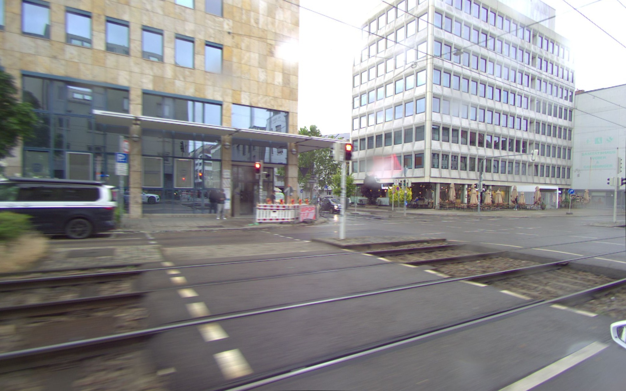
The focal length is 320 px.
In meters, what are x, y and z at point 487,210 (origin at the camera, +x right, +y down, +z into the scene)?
(18.23, 1.31, 34.07)

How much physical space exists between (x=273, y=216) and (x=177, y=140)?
280 inches

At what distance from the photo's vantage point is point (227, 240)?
1097 centimetres

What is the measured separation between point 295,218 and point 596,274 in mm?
14593

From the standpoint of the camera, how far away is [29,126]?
12569 millimetres

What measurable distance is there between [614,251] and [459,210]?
25123 mm

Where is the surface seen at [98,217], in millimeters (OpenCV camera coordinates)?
(-7571, 673, 11212)

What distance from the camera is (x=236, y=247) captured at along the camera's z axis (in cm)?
895

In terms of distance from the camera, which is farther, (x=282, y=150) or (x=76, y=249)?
(x=282, y=150)

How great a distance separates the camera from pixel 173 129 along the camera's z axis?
1861 centimetres

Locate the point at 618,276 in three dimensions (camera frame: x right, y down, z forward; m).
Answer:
(6.90, 1.72, 7.30)

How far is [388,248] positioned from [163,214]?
1386 centimetres

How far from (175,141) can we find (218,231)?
7271 millimetres

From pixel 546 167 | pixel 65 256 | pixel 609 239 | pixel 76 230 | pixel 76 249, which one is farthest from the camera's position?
pixel 546 167

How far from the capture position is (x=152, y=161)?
18.0 m

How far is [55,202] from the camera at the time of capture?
10614mm

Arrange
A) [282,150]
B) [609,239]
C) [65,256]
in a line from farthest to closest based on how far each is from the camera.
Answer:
[282,150] → [609,239] → [65,256]

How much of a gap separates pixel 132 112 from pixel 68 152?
11.8ft

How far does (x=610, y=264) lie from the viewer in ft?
25.3

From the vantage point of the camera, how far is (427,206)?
4068 centimetres

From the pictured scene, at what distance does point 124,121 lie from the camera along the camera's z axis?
16280 millimetres

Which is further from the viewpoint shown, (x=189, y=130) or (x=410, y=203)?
(x=410, y=203)

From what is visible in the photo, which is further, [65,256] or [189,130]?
[189,130]
